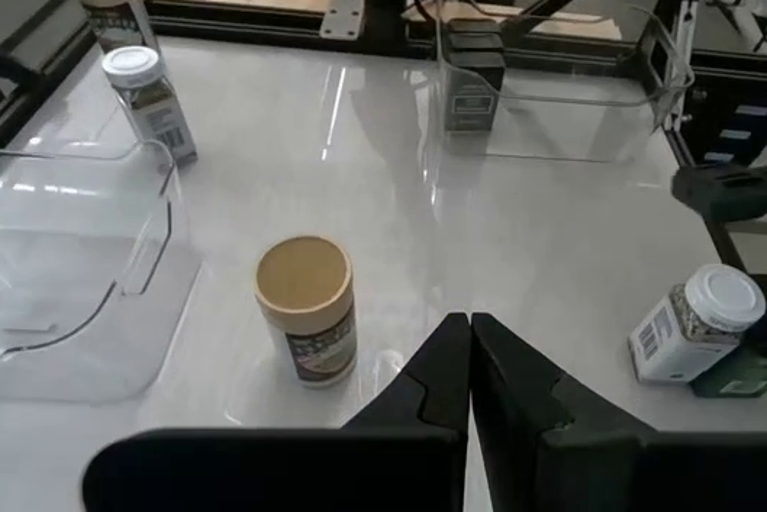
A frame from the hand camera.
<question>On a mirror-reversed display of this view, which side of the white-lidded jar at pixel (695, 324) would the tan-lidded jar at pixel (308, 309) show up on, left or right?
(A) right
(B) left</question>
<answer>A</answer>
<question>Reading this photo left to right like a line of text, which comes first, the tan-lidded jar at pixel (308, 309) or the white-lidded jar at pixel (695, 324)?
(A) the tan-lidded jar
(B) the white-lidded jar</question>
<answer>A</answer>
